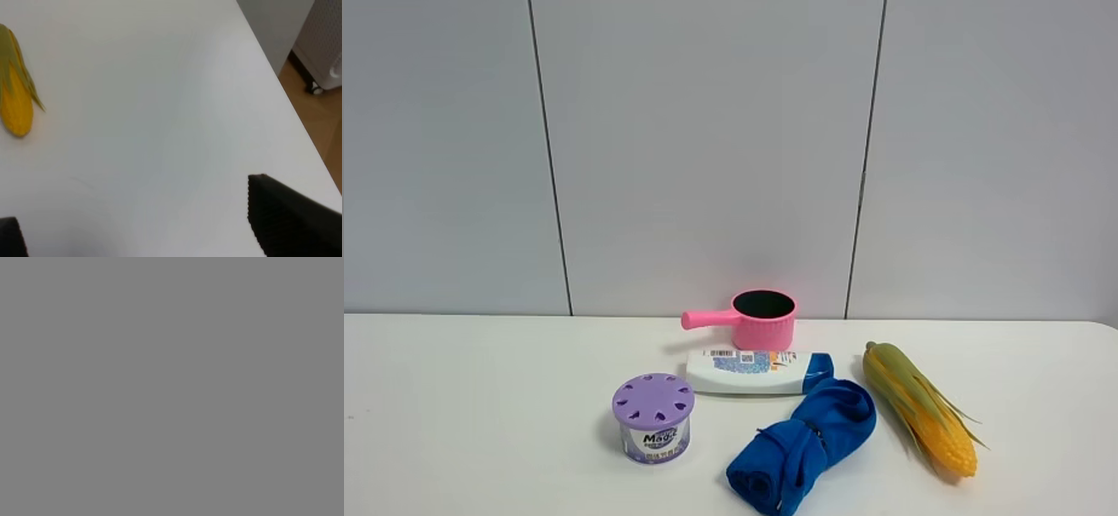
What is the depth value of the spot at pixel <95, 226>? In millimeters, please. No need to be exact.
Answer:
285
Tell me how far into the scene the spot at pixel <172, 231> sits, measured from the camera. In millimeters, please. No need to be exact.
Answer:
281
The spot at pixel <32, 246> and the spot at pixel <318, 161>: which is further from the camera?
Answer:
spot at pixel <318, 161>
Need depth of the spot at pixel <242, 190> from the camera. In millimeters, please. No need to be exact.
Answer:
302
Guess how far the spot at pixel <96, 224> is from the lens. In millimeters, please. No need to be exact.
Answer:
285
What is the true 3D distance from the spot at pixel <318, 161> to the spot at pixel <96, 224>? In millimeters, please. No need to be exact.
Answer:
268
